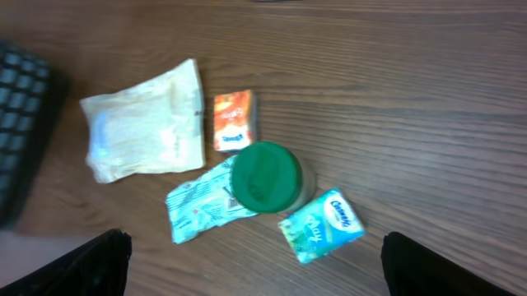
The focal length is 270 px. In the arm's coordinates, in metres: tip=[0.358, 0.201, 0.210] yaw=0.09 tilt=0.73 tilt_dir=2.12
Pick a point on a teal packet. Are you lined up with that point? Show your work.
Teal packet: pixel (323, 226)
Where the gripper would land if lowered vertically: (332, 219)
Error right in the picture ~ -0.009 m
Error up in the picture ~ -0.006 m
Picture right, in the arm's axes = (cos(yaw), sin(yaw)) = (cos(0.09), sin(0.09)) = (0.996, 0.090)
Picture up, in the arm's axes = (-sin(yaw), cos(yaw)) = (-0.090, 0.996)
Move = error right * picture right + error up * picture up = -0.009 * (0.996, 0.090) + (-0.006) * (-0.090, 0.996) = (-0.008, -0.007) m
New position = tip + move = (0.358, 0.201) + (-0.008, -0.007) = (0.350, 0.194) m
Distance to move = sqrt((-0.008)**2 + (-0.007)**2) = 0.011 m
Lined up (within 0.02 m)? 0.011 < 0.02, so yes
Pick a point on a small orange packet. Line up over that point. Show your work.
Small orange packet: pixel (235, 105)
Where the gripper would land if lowered vertically: (332, 219)
Error right in the picture ~ -0.111 m
Error up in the picture ~ 0.137 m
Picture right, in the arm's axes = (cos(yaw), sin(yaw)) = (cos(0.09), sin(0.09)) = (0.996, 0.090)
Picture up, in the arm's axes = (-sin(yaw), cos(yaw)) = (-0.090, 0.996)
Move = error right * picture right + error up * picture up = -0.111 * (0.996, 0.090) + 0.137 * (-0.090, 0.996) = (-0.123, 0.126) m
New position = tip + move = (0.358, 0.201) + (-0.123, 0.126) = (0.235, 0.327) m
Distance to move = sqrt((-0.123)**2 + 0.126**2) = 0.176 m
Already lined up (within 0.02 m)? 0.176 >= 0.02, so no
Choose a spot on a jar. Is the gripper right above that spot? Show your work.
Jar: pixel (272, 177)
Where the gripper would land if lowered vertically: (332, 219)
Error right in the picture ~ -0.043 m
Error up in the picture ~ 0.039 m
Picture right, in the arm's axes = (cos(yaw), sin(yaw)) = (cos(0.09), sin(0.09)) = (0.996, 0.090)
Picture up, in the arm's axes = (-sin(yaw), cos(yaw)) = (-0.090, 0.996)
Move = error right * picture right + error up * picture up = -0.043 * (0.996, 0.090) + 0.039 * (-0.090, 0.996) = (-0.046, 0.035) m
New position = tip + move = (0.358, 0.201) + (-0.046, 0.035) = (0.312, 0.236) m
Distance to move = sqrt((-0.046)**2 + 0.035**2) = 0.058 m
Lined up (within 0.02 m)? 0.058 >= 0.02, so no
